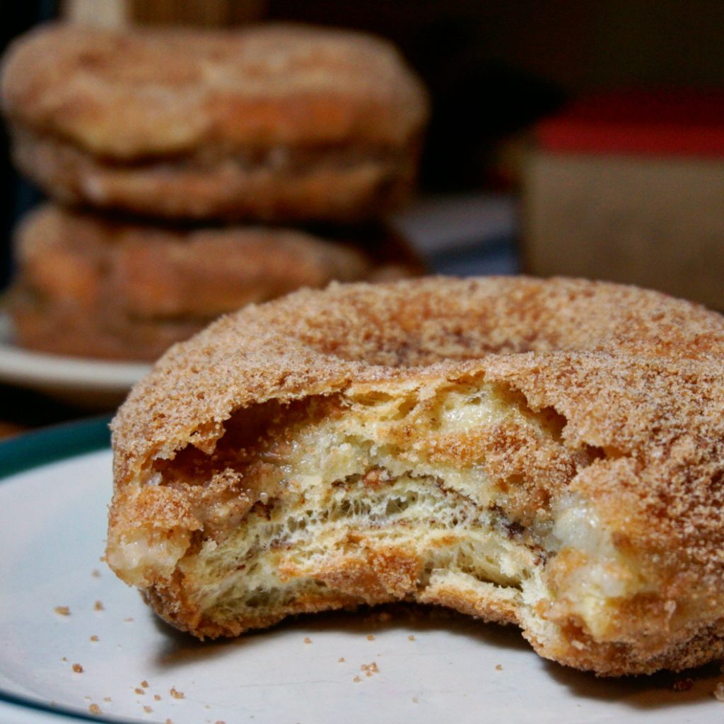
(1) What is the maximum extent of the cinnamon sugar donut seen at column 162, row 279? Roughly is fine. Reply in plain English.
Solution: 3 in.
(2) depth of the cinnamon sugar donut seen at column 162, row 279
Roughly is fine. Reply in plain English.
Solution: 14 in, roughly.
